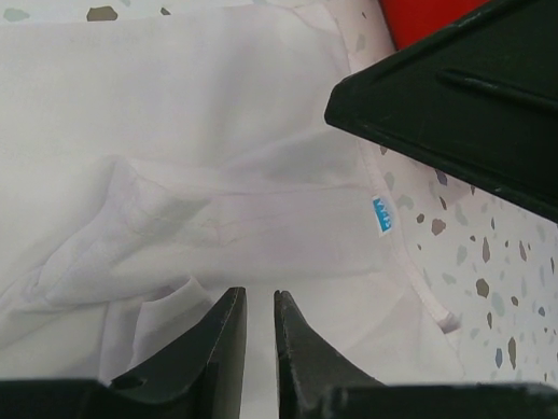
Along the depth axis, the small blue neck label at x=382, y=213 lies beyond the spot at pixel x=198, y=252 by 8 cm.
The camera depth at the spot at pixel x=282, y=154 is 21 cm.
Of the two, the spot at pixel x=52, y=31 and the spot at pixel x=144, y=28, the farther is the spot at pixel x=144, y=28.
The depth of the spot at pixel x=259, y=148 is 21 cm.
